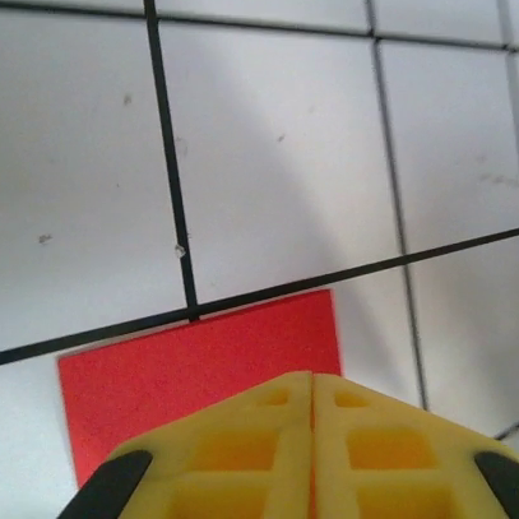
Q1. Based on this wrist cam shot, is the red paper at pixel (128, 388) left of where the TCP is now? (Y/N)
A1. Y.

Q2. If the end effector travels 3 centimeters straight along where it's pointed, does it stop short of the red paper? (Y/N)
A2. Y.

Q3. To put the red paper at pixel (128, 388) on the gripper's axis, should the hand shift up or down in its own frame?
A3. Down.

